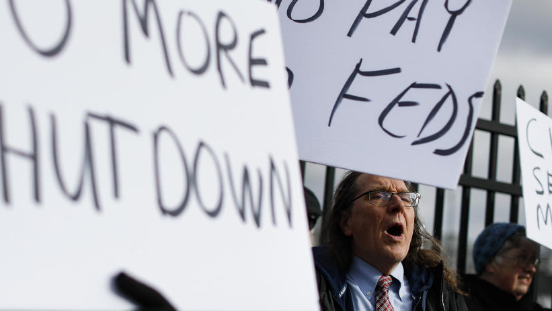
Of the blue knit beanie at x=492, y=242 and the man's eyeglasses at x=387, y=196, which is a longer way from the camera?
The blue knit beanie is further.
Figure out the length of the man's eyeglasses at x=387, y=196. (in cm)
Looks like 16.9 centimeters.
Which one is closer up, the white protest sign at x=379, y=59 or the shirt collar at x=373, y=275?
It's the white protest sign.
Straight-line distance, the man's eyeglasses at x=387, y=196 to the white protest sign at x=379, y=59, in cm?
Just about 75.3 centimeters.
